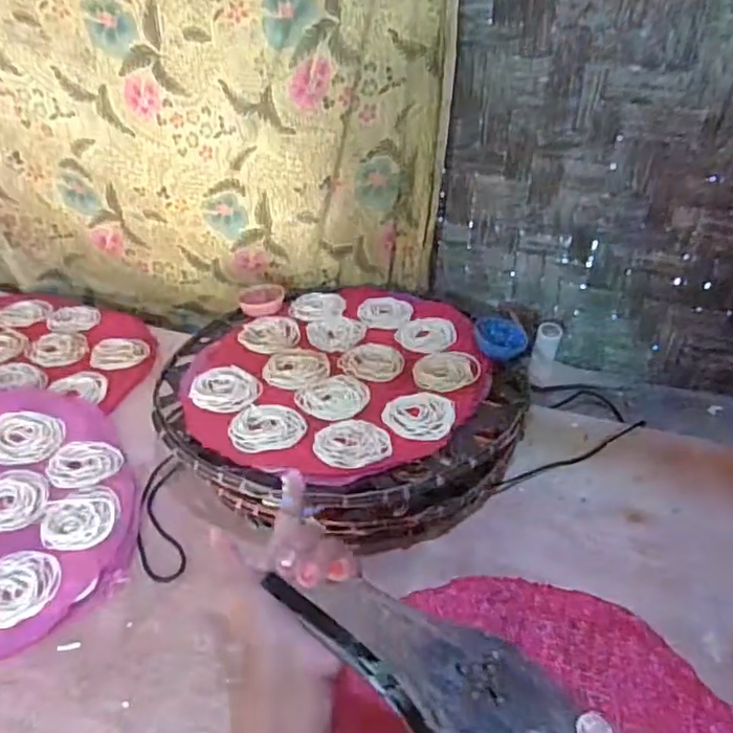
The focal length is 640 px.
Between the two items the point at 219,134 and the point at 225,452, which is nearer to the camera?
the point at 225,452

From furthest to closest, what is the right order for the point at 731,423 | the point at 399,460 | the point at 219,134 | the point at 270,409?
the point at 731,423, the point at 219,134, the point at 270,409, the point at 399,460

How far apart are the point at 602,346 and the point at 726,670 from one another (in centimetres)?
49.4

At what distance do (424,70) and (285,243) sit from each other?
0.922 ft

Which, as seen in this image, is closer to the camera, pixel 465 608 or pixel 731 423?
pixel 465 608

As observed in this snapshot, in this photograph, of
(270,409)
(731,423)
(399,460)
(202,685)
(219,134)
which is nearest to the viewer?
(202,685)

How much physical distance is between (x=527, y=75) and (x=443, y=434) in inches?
17.34

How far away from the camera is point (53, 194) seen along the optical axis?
3.073 feet

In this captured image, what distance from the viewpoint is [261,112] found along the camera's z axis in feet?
2.471

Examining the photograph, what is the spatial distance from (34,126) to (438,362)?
25.02 inches

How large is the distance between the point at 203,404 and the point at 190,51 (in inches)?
16.10

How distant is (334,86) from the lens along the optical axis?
738 millimetres

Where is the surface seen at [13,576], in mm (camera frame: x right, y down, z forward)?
(-331, 197, 599)

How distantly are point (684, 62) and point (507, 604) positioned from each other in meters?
0.601

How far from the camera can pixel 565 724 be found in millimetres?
337

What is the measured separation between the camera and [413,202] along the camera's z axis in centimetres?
84.3

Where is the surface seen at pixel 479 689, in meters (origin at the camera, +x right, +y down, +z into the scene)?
(0.062, 0.178, 0.352)

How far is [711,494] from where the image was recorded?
0.655 m

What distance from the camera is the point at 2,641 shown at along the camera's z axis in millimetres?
550

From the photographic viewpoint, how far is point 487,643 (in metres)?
0.377

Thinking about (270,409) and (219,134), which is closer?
(270,409)

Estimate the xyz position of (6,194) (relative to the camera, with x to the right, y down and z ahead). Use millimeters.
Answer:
(-541, -259, 962)

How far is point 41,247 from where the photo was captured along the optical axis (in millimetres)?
1021
